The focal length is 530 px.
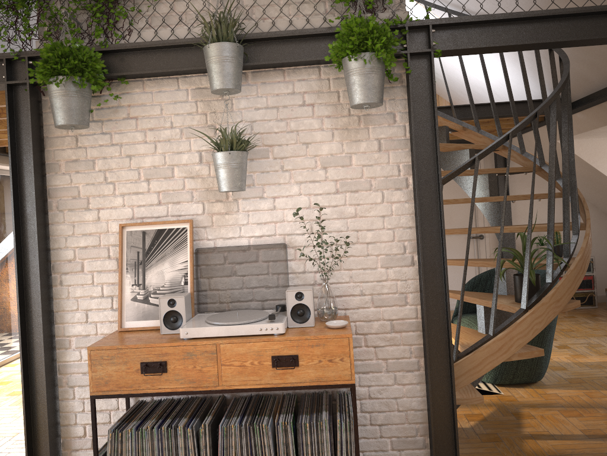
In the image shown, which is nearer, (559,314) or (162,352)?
(162,352)

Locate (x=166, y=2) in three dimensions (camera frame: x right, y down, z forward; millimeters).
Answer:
(-771, -1147, 2965)

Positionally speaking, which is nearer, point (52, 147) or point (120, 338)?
point (120, 338)

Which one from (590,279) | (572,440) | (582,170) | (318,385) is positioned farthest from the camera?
(590,279)

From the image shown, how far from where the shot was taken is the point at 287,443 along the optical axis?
247 centimetres

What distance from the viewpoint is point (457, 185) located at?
24.7 feet

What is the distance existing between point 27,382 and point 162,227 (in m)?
1.15

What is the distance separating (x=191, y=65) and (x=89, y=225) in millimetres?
1068

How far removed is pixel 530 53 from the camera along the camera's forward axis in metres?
4.82

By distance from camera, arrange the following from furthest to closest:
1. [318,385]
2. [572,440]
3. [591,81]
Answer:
[591,81] → [572,440] → [318,385]

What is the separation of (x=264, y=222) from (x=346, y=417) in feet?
3.59

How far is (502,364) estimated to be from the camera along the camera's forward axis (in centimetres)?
426

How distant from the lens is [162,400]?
287 centimetres

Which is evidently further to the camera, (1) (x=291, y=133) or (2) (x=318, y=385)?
(1) (x=291, y=133)

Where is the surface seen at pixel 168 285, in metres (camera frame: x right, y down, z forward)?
(-0.73, 0.44, 2.85)

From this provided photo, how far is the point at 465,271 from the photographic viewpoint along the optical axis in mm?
3031

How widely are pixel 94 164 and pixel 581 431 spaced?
3.48m

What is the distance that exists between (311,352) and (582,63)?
3.57 metres

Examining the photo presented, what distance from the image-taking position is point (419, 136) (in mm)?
2846

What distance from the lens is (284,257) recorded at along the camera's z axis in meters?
2.90

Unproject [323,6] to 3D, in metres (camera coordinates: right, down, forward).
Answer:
(0.11, -1.10, 2.92)

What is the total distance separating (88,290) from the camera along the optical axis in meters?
2.97

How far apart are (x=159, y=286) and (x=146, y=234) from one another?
0.98 ft
